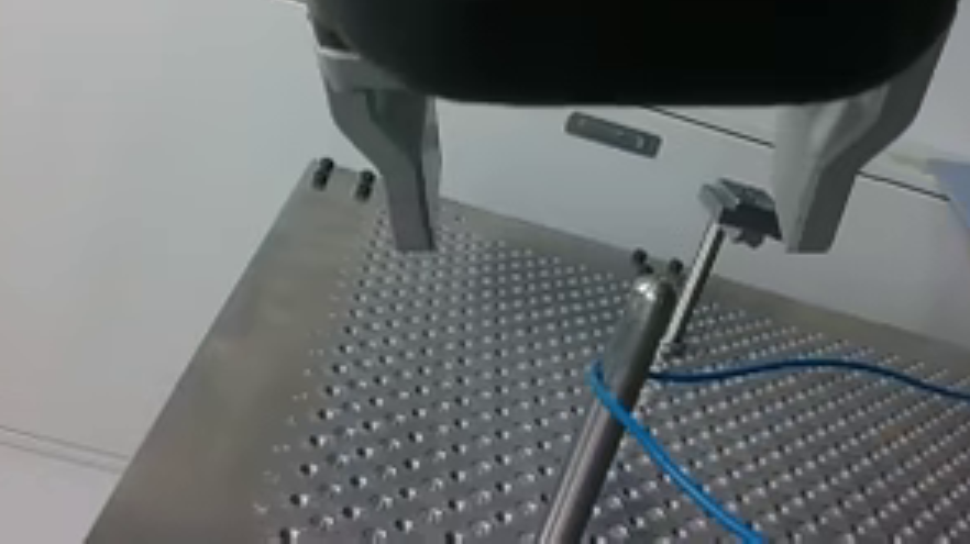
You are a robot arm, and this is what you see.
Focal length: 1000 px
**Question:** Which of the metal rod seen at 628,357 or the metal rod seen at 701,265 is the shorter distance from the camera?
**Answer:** Closer: the metal rod seen at 628,357

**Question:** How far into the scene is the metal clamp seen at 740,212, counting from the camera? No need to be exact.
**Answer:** Close to 54 cm.

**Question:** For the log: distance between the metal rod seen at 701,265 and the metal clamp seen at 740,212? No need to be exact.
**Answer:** Close to 7 cm.

